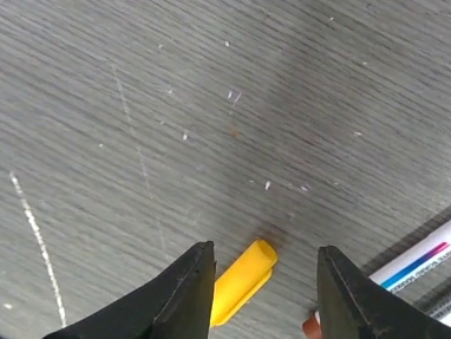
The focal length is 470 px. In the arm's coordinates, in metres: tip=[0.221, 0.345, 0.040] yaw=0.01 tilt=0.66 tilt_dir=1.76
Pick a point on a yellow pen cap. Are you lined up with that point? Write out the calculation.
Yellow pen cap: at (249, 272)
Spot straight below the gripper: (274, 230)
Error right in the picture ≈ -0.008 m
Error up in the picture ≈ -0.014 m
Picture right, in the arm's axes = (cos(yaw), sin(yaw)) = (cos(0.01), sin(0.01)) = (1.000, 0.010)
Picture up, in the arm's axes = (-sin(yaw), cos(yaw)) = (-0.010, 1.000)
Move = error right · picture right + error up · picture up = -0.008 · (1.000, 0.010) + (-0.014) · (-0.010, 1.000) = (-0.008, -0.014) m
Goal = tip + move = (0.221, 0.345) + (-0.008, -0.014) = (0.213, 0.331) m
Length of the move = √((-0.008)² + (-0.014)²) = 0.016 m
Lined up (within 0.02 m)? 0.016 < 0.02, so yes
